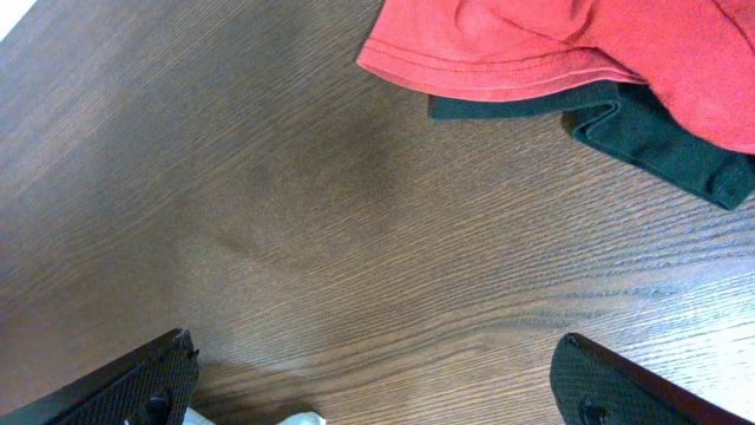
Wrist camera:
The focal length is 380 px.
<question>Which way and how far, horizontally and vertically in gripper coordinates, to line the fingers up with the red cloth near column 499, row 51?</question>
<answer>Right: 2.6 in, up: 2.5 in</answer>
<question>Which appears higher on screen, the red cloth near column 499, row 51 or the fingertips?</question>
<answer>The red cloth near column 499, row 51</answer>
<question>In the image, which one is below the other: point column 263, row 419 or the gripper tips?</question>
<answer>Point column 263, row 419</answer>
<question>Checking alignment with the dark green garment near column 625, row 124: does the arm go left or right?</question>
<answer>Right</answer>
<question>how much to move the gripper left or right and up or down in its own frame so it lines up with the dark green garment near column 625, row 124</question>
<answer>Right: 4.9 in, up: 1.3 in</answer>
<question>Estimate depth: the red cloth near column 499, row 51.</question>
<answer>8.1 in</answer>
